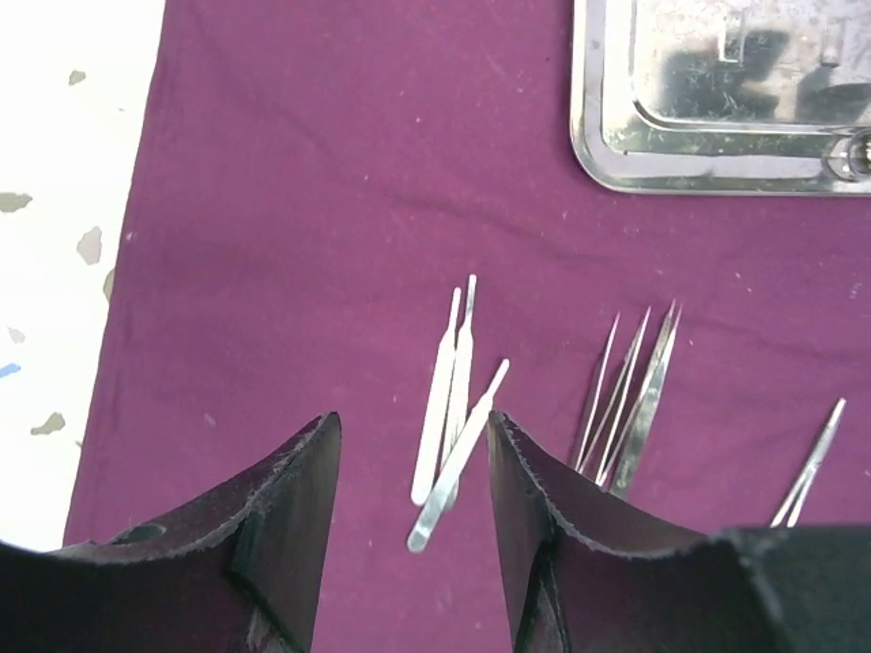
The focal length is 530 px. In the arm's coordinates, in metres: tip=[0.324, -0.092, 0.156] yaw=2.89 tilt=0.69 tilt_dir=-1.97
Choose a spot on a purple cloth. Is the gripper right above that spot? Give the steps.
Purple cloth: at (346, 157)
Spot straight below the gripper: (394, 333)
Gap right in the picture ~ -0.024 m
Gap up in the picture ~ 0.091 m
Picture right, in the arm's axes = (cos(yaw), sin(yaw)) = (cos(2.89), sin(2.89)) = (-0.969, 0.249)
Picture up, in the arm's axes = (-sin(yaw), cos(yaw)) = (-0.249, -0.969)
Move = gap right * picture right + gap up * picture up = -0.024 * (-0.969, 0.249) + 0.091 * (-0.249, -0.969) = (0.001, -0.094) m
Target = tip + move = (0.324, -0.092) + (0.001, -0.094) = (0.325, -0.186) m
Length of the move = sqrt(0.001**2 + (-0.094)**2) = 0.094 m
Lined up (within 0.02 m)? 0.094 >= 0.02, so no
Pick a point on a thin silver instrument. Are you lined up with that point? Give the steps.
Thin silver instrument: at (437, 499)
Spot straight below the gripper: (394, 333)
Gap right in the picture ~ 0.024 m
Gap up in the picture ~ -0.098 m
Picture right, in the arm's axes = (cos(yaw), sin(yaw)) = (cos(2.89), sin(2.89)) = (-0.969, 0.249)
Picture up, in the arm's axes = (-sin(yaw), cos(yaw)) = (-0.249, -0.969)
Move = gap right * picture right + gap up * picture up = 0.024 * (-0.969, 0.249) + (-0.098) * (-0.249, -0.969) = (0.001, 0.101) m
Target = tip + move = (0.324, -0.092) + (0.001, 0.101) = (0.325, 0.009) m
Length of the move = sqrt(0.001**2 + 0.101**2) = 0.101 m
Lined up (within 0.02 m)? 0.101 >= 0.02, so no
